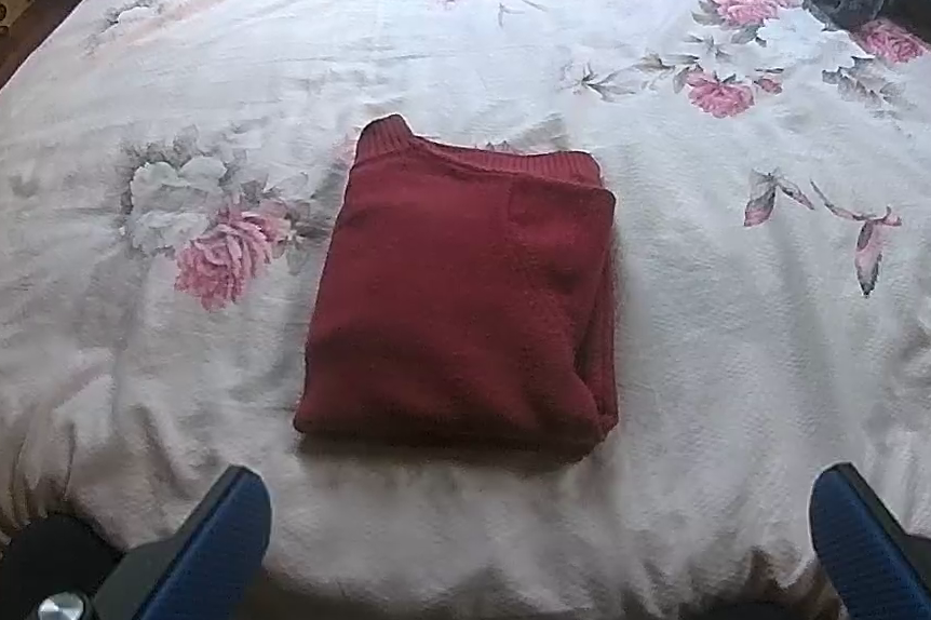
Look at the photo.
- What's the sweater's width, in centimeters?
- 24.1 cm
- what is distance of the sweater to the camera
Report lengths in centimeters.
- 49.8 cm
